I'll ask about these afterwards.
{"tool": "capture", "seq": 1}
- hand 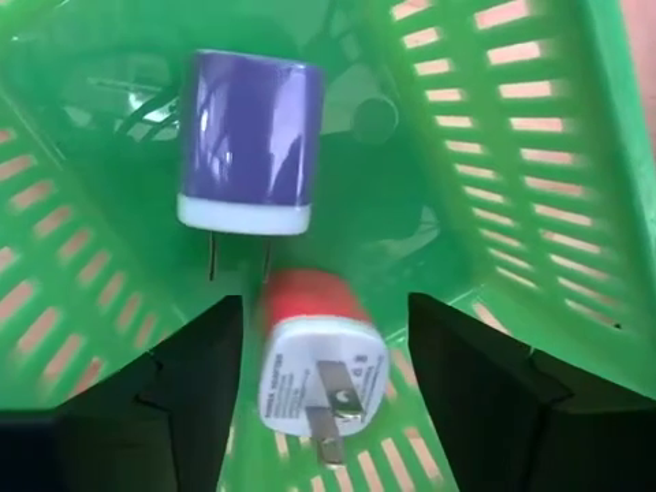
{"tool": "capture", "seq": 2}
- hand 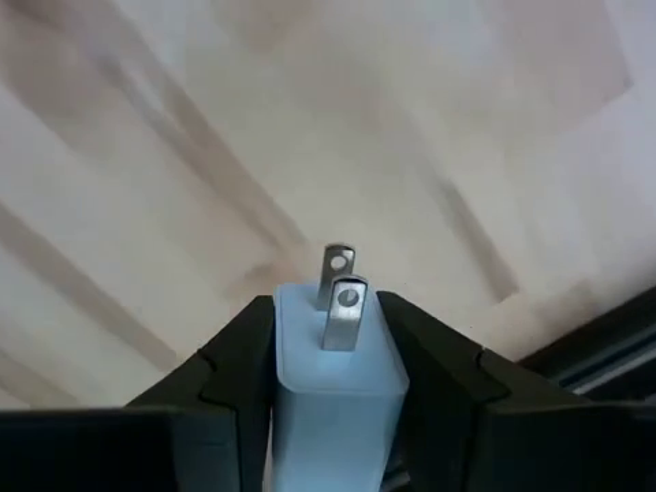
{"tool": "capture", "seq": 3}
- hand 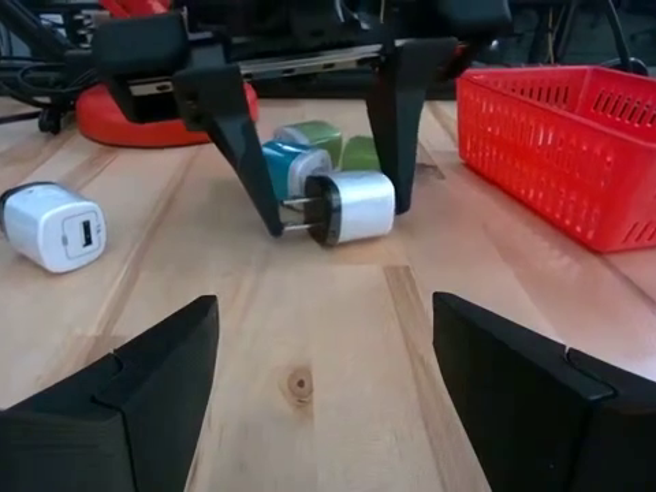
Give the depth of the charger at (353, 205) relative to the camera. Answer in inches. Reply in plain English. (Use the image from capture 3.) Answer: The distance between the lens and the charger at (353, 205) is 7.8 inches.
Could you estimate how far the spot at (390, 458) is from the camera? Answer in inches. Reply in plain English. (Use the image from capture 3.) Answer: The picture puts the spot at (390, 458) at a depth of 4.7 inches.
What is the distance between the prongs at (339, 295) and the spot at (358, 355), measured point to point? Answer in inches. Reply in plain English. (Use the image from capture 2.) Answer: The prongs at (339, 295) and the spot at (358, 355) are 0.5 inches apart.
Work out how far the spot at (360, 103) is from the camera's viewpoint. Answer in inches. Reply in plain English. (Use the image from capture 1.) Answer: The distance between the lens and the spot at (360, 103) is 4.7 inches.
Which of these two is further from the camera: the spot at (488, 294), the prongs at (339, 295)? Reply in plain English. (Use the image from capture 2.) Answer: From the camera's viewpoint, the farther of the spot at (488, 294) and the prongs at (339, 295) is the spot at (488, 294).
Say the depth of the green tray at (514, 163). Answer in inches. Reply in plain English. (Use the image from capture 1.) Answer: The distance between the lens and the green tray at (514, 163) is 4.1 inches.
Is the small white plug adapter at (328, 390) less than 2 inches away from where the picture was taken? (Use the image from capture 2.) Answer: no
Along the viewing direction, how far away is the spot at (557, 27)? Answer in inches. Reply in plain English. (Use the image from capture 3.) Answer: The distance from the camera to the spot at (557, 27) comes out to 166.6 inches.
